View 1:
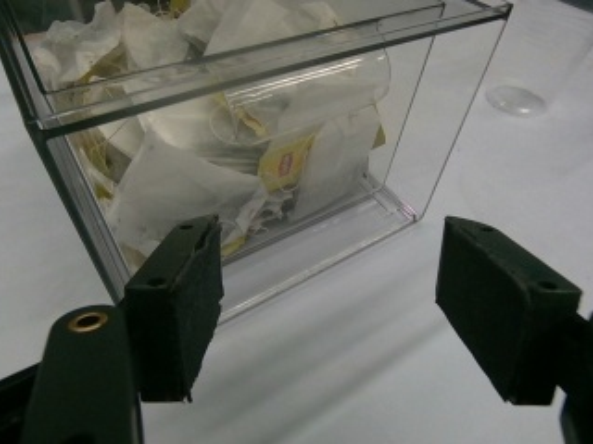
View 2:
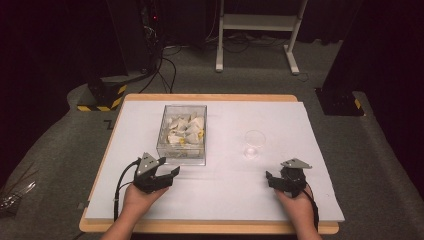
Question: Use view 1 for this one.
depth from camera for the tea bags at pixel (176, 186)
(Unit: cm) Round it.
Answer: about 14 cm

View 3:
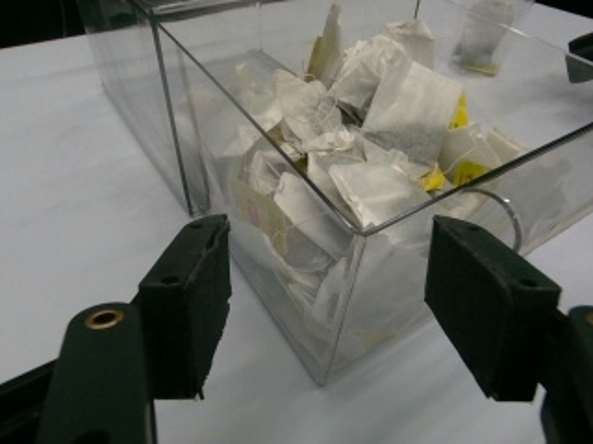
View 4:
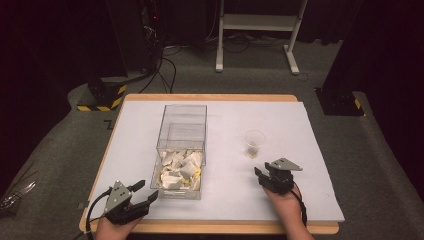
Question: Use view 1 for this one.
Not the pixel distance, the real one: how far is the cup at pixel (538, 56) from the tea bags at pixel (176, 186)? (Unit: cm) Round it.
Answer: about 27 cm

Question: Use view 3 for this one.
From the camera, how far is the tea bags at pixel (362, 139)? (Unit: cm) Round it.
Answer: about 19 cm

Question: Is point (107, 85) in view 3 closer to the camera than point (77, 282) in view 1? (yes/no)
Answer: no

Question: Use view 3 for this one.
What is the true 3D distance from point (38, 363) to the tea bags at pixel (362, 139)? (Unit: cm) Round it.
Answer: about 17 cm

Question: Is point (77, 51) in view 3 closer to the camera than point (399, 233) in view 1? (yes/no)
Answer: no

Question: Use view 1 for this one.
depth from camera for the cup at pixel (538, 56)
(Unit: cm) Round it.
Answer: about 28 cm

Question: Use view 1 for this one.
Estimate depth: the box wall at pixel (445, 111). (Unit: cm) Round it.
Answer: about 17 cm

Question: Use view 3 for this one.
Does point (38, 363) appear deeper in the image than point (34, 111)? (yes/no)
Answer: no

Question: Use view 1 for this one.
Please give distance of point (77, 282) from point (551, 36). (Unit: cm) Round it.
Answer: about 32 cm

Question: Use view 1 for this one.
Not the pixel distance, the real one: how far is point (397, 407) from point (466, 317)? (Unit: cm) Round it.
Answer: about 8 cm

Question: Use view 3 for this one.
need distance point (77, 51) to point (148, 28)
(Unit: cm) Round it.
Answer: about 29 cm

